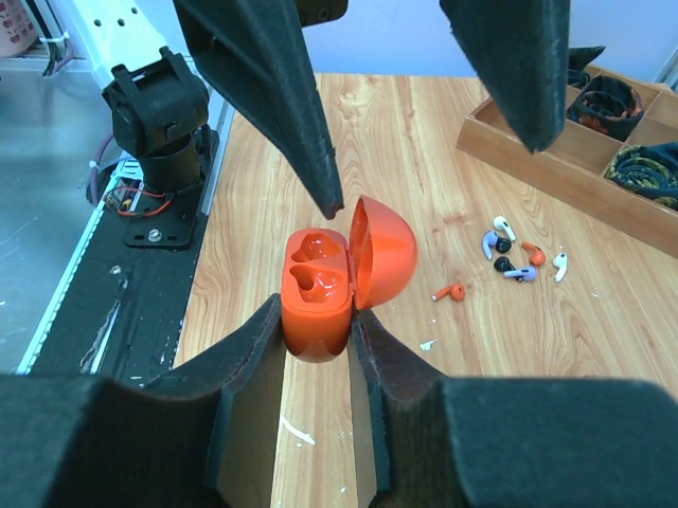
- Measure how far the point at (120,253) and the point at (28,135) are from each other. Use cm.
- 26.3 cm
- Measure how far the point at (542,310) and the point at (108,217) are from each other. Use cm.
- 46.9 cm
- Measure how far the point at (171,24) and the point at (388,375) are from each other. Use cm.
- 72.9 cm
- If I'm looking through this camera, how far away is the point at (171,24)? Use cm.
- 64.1 cm
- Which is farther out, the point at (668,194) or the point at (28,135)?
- the point at (28,135)
